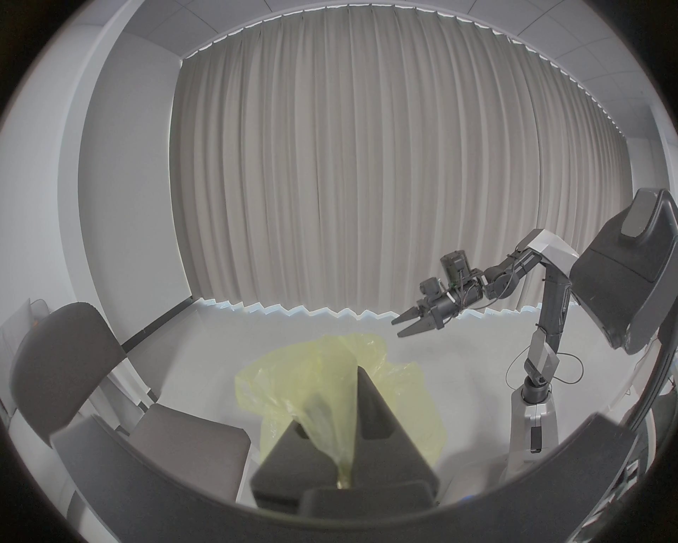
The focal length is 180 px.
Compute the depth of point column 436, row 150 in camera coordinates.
About 104.5 centimeters from the camera.
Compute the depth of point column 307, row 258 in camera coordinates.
About 143.6 centimeters from the camera.
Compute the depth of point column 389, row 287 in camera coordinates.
About 146.0 centimeters from the camera.
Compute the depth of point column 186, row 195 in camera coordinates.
About 135.8 centimeters from the camera.
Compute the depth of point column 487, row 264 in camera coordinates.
About 126.5 centimeters from the camera.
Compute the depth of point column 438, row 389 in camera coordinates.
About 83.4 centimeters from the camera.
